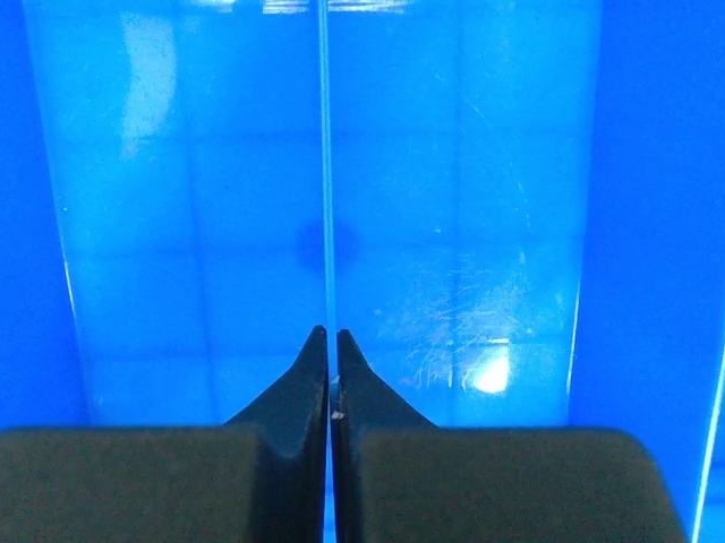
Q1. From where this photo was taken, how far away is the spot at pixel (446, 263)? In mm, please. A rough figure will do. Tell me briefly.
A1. It's roughly 163 millimetres from the lens.

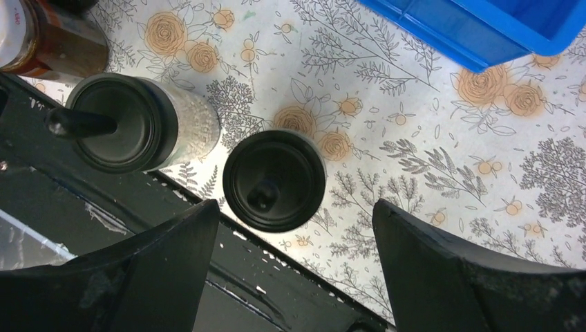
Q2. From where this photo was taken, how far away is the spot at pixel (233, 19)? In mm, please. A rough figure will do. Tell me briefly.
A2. It's roughly 270 millimetres from the lens.

